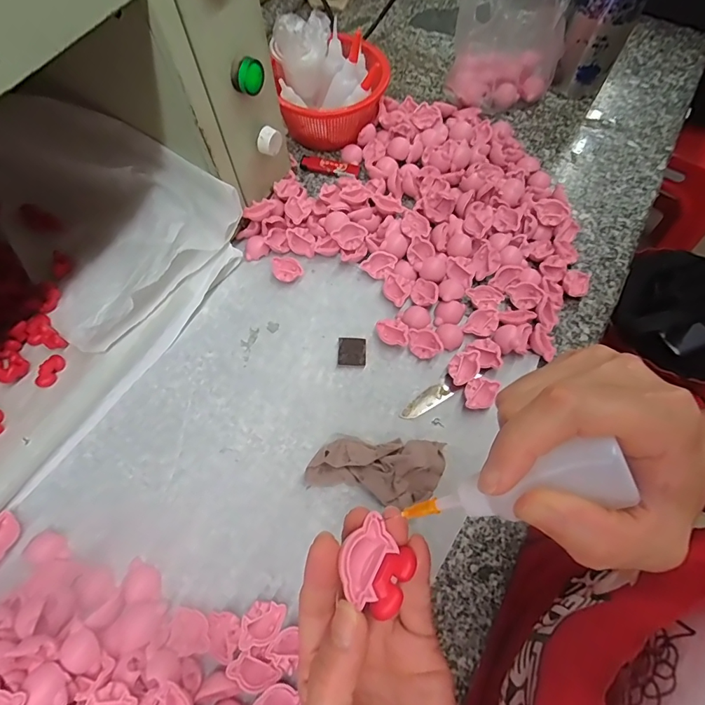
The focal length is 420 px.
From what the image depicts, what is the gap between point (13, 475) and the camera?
36.2 cm

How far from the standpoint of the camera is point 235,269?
1.527ft

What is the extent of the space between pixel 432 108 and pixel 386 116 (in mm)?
59

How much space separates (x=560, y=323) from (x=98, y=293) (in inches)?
18.72

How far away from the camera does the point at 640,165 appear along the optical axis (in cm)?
53.2

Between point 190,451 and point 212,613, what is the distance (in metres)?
0.131

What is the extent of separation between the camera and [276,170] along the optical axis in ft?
1.601

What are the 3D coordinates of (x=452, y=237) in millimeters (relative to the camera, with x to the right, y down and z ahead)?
(109, -126, 460)

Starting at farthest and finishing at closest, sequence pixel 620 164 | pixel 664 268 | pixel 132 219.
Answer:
pixel 664 268 → pixel 620 164 → pixel 132 219

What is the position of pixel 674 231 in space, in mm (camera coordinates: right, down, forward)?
(796, -299, 1043)

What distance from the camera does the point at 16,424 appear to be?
0.375 metres

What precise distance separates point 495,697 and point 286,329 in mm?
335

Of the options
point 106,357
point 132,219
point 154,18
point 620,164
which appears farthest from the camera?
point 620,164

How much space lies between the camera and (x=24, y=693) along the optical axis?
0.898 feet

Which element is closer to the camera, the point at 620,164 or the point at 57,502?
the point at 57,502

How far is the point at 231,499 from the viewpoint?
364 mm

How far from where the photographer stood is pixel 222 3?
12.74 inches

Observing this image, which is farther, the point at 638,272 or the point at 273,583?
the point at 638,272

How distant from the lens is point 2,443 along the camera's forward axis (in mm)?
367

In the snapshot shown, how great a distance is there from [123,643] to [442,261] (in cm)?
43.0

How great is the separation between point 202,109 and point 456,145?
0.989 ft

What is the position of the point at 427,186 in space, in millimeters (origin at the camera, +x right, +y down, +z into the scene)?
(89, -198, 501)

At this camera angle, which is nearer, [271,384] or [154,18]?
[154,18]
